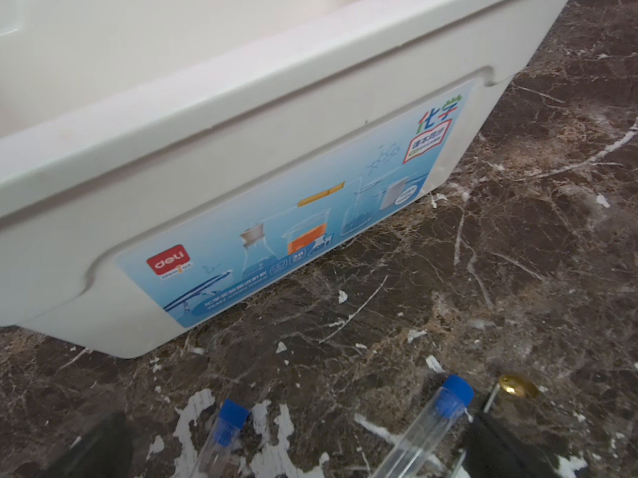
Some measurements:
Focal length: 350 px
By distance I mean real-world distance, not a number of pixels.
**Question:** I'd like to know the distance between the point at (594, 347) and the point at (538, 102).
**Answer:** 8.5in

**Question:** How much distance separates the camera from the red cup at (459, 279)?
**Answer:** I don't see any red cup in this image.

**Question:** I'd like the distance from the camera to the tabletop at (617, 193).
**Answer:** 11.3in

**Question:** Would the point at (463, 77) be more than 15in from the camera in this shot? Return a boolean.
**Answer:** false

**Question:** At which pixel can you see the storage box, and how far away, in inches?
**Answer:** (188, 181), 4.4in

